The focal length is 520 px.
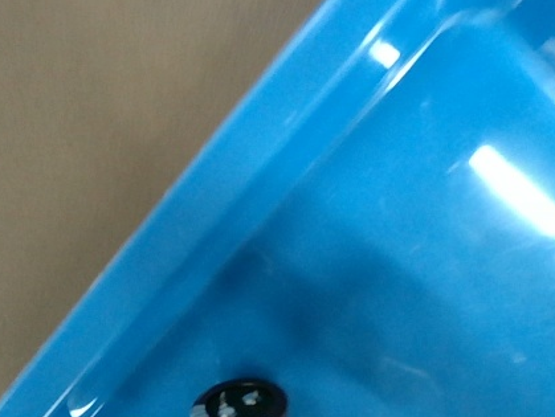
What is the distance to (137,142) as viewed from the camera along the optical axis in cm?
15.9

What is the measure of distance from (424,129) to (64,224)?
11.4cm

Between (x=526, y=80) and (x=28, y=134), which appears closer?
(x=526, y=80)

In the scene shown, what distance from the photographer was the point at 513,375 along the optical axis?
15.7cm

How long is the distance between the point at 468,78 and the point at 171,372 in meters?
0.131

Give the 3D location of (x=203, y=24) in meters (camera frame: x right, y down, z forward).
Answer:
(-0.020, -0.051, 0.149)

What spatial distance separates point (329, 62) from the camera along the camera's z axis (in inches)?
4.59

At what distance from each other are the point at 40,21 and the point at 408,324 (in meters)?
0.139

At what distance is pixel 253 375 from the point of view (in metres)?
0.169

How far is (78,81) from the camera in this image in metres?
0.157

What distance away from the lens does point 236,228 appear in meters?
0.156

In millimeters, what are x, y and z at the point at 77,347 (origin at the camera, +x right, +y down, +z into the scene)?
(-54, 38, 141)

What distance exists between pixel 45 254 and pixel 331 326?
0.311 feet

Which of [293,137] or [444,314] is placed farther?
[444,314]

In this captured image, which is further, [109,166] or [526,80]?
[109,166]

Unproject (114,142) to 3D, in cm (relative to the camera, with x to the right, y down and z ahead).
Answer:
(-4.8, -1.9, 16.0)

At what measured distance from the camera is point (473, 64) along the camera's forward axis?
0.138 m

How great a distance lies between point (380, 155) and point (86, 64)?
3.46 inches

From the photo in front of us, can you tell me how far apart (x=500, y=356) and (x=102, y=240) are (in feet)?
0.435

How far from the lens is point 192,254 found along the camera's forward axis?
132 mm

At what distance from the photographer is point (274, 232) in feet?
0.512
